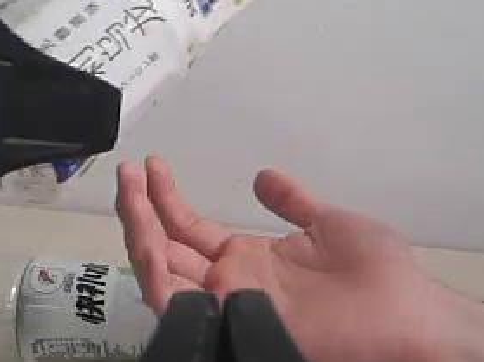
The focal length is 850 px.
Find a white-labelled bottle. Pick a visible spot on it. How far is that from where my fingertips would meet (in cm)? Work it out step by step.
Where the fingertips would meet: at (212, 341), depth: about 12.0 cm
White-labelled bottle: at (42, 309), depth: about 51.8 cm
Forward = object depth - fingertip depth = 51.8 - 12.0 = 39.8 cm
Right of the fingertips: about -10.4 cm
Down from the fingertips: about 8.6 cm
Distance = sqrt(forward^2 + right^2 + down^2) = sqrt(39.8^2 + (-10.4)^2 + 8.6^2) = 42.0 cm
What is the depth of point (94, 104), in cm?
24.3
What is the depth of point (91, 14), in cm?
26.4
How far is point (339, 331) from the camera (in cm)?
33.8
